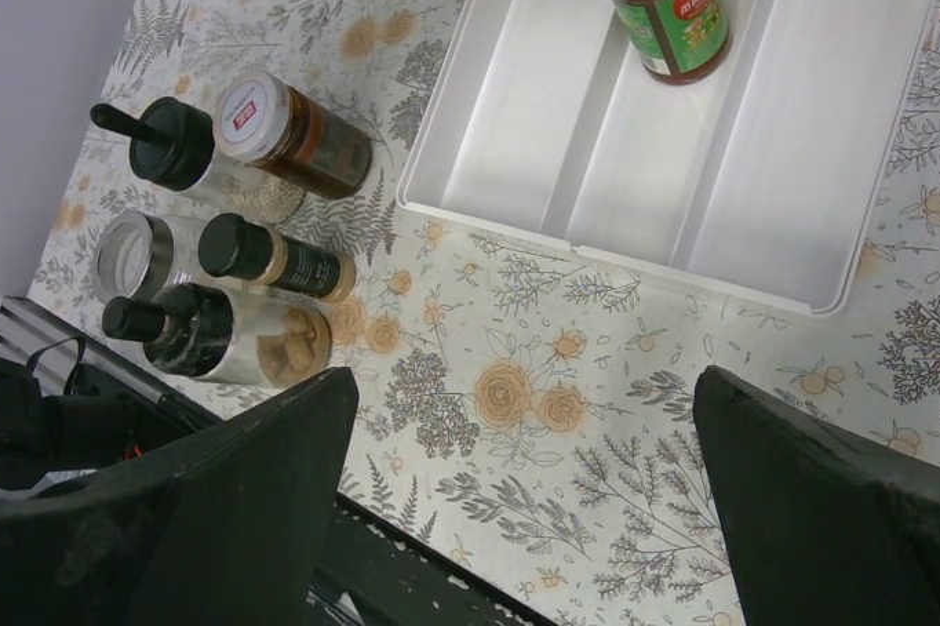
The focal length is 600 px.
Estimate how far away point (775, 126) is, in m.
0.329
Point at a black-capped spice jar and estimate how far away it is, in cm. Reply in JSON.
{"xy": [254, 254], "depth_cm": 37.1}
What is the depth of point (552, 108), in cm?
39.6
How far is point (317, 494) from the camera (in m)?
0.122
